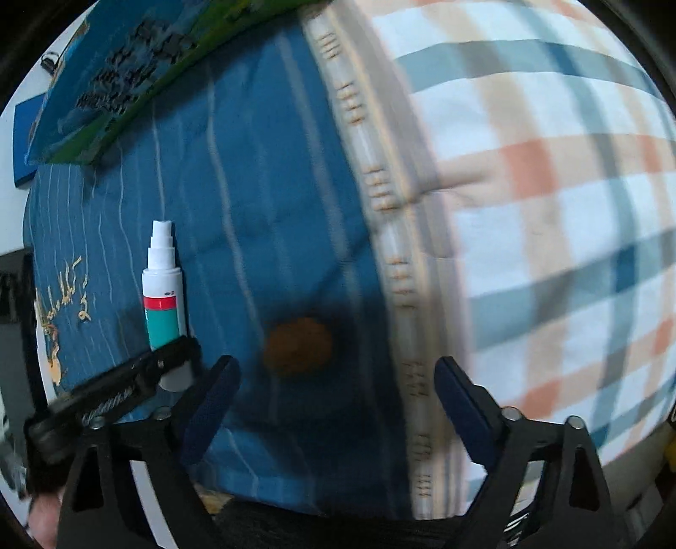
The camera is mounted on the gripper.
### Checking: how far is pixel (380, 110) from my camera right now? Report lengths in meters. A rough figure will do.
0.12 meters or so.

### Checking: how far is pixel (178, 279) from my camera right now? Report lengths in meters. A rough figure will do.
0.16 meters or so.

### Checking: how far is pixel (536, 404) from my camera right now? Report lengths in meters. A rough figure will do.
0.12 meters or so.

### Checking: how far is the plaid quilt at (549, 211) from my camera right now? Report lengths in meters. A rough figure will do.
0.10 meters or so.

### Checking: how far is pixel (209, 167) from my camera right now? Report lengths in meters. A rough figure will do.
0.15 meters or so.

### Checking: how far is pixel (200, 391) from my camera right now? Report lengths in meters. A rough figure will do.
0.08 meters or so.

